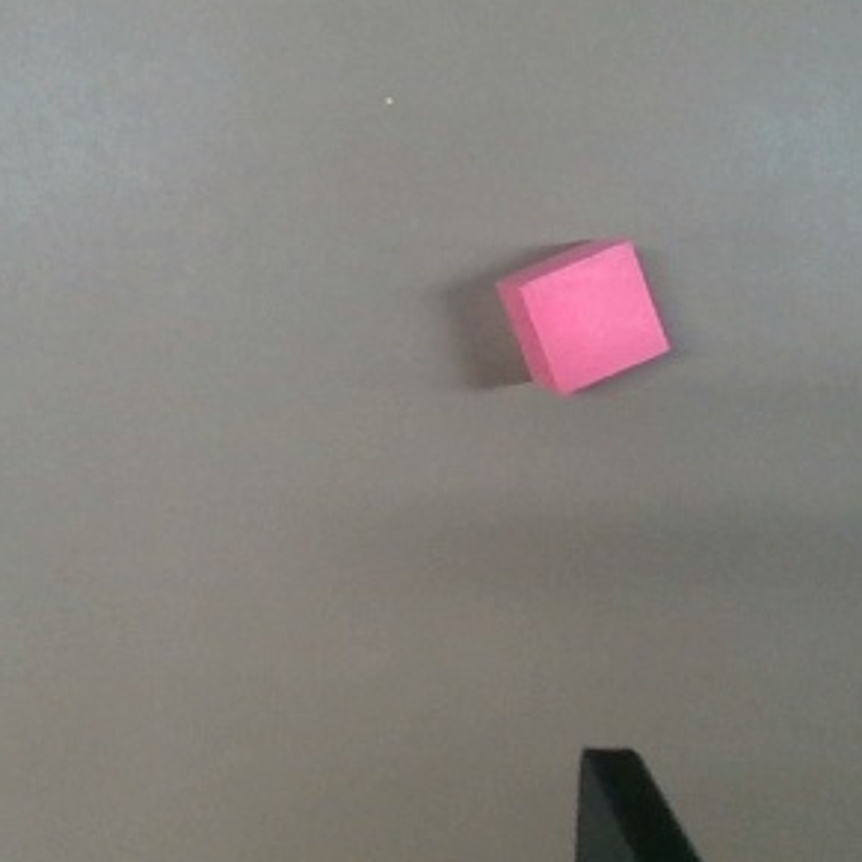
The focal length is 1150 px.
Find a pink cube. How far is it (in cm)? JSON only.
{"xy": [585, 318], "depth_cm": 56.6}
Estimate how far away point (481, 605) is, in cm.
64.5
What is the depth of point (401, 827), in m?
0.660
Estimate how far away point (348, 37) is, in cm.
60.5
